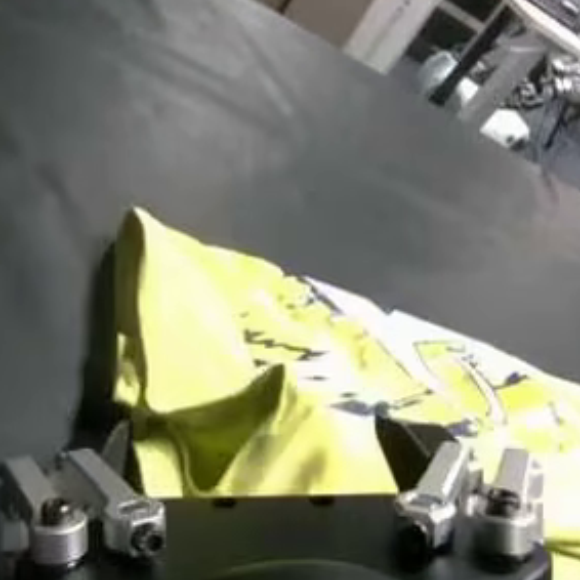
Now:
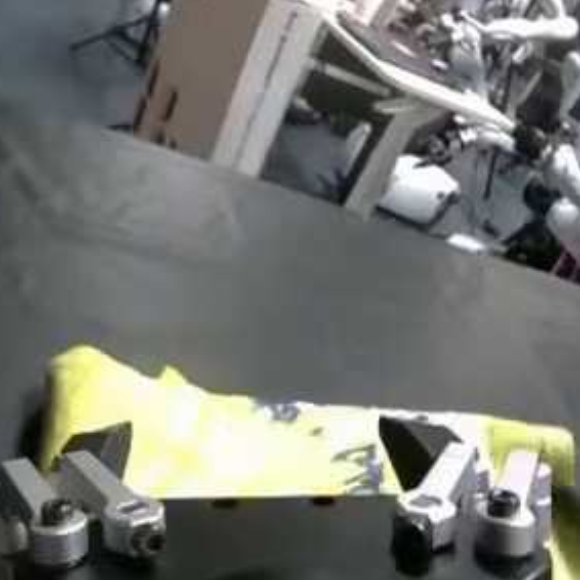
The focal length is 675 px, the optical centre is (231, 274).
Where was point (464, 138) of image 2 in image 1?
[558, 86]
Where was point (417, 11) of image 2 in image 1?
out of view
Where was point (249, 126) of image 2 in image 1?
[382, 34]
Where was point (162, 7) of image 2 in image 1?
out of view
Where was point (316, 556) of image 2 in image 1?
on the gripper
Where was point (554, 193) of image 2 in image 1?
out of view
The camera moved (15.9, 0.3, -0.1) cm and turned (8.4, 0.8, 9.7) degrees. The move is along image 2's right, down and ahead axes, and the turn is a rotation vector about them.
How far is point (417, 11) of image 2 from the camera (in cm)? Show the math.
Match in image 1: out of view, so can't triangulate
Depth by eye ≈ 325.1 cm
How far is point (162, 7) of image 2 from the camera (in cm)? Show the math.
Match in image 1: out of view, so can't triangulate
Depth by eye ≈ 369.2 cm
